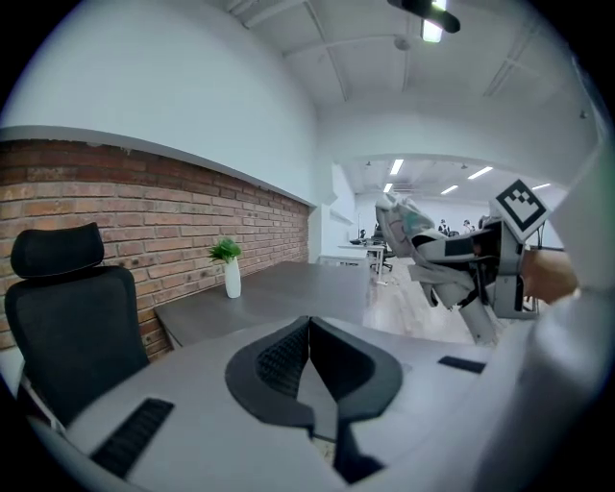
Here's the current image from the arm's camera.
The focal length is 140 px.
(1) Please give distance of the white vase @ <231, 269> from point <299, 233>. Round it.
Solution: Best guess: 1.2 metres.
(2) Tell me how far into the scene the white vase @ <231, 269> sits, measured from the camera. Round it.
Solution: The white vase @ <231, 269> sits about 0.6 metres away.
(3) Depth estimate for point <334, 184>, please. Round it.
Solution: I'd say 2.0 metres.
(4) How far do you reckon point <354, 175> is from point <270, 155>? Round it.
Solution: Somewhere around 4.6 metres.
